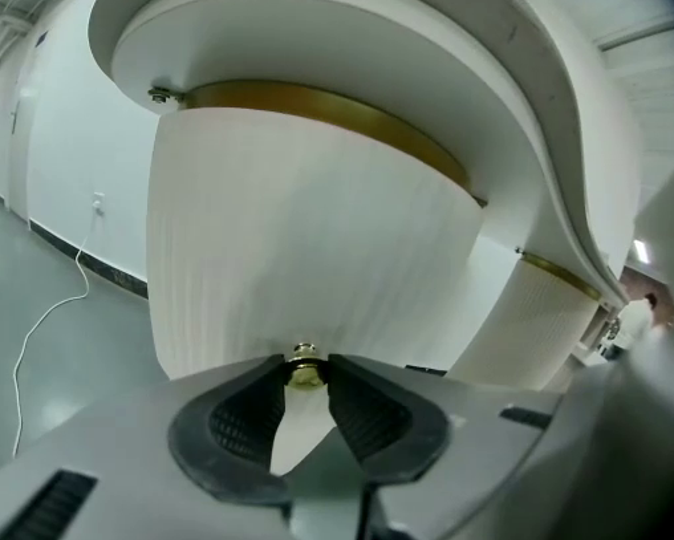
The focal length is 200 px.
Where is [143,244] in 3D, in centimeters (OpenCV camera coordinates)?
(-84.7, -10.1, 63.8)

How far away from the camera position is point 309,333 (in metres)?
0.117

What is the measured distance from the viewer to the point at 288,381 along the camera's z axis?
10.5 centimetres

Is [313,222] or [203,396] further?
[313,222]

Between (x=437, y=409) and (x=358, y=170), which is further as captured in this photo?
(x=358, y=170)

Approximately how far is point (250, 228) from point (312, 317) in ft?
0.198

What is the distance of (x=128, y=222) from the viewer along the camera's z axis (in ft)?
1.937

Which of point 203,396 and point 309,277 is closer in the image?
point 203,396

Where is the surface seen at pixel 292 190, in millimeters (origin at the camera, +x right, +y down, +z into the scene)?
(-21, -38, 90)

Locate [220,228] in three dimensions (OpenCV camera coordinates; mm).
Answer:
(-61, -21, 92)

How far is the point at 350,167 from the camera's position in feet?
0.295

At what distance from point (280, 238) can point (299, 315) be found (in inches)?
1.78

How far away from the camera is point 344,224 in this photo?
0.325ft

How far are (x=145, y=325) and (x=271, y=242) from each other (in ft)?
3.272

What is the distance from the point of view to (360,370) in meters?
0.095

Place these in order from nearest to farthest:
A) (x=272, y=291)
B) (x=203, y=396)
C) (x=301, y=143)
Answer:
(x=203, y=396) < (x=301, y=143) < (x=272, y=291)

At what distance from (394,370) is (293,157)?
0.112m

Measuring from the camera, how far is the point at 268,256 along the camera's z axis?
98mm

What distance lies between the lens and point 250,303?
0.348 feet

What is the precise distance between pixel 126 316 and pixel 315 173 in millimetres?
1102

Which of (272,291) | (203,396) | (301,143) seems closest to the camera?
(203,396)

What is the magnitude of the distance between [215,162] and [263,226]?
0.043 metres

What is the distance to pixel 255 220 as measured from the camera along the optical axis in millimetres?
92
